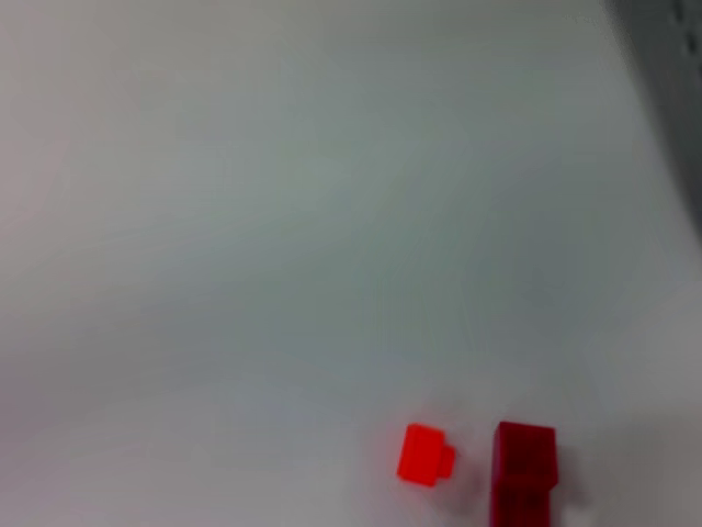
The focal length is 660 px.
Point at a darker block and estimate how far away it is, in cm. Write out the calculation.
Location: (525, 462)
Edges: (492, 473), (558, 477)
Size in the image = √((558 - 492)² + (477 - 473)²) = 66 px
True size ≈ 1.8 cm
Distance from the camera = focal length × true size / size in the image = 660 × 1.8 / 66 = 18.0 cm
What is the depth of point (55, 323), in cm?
21.2
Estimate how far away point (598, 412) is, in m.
0.20
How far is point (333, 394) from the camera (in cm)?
20.5
